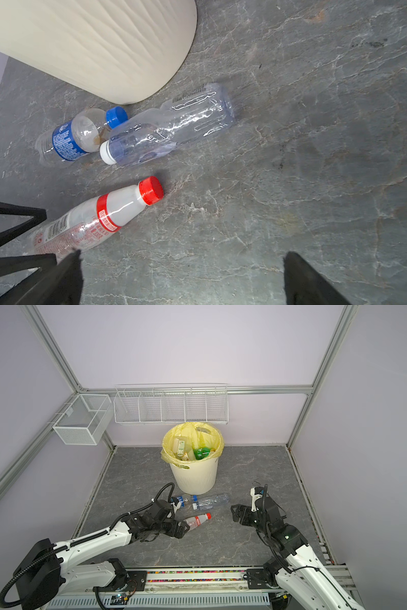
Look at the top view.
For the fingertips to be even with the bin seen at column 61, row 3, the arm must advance 170 millimetres.
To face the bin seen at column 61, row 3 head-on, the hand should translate 103 millimetres left and 89 millimetres up.
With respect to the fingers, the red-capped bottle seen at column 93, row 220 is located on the left.
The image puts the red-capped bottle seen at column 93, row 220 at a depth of 286 millimetres.
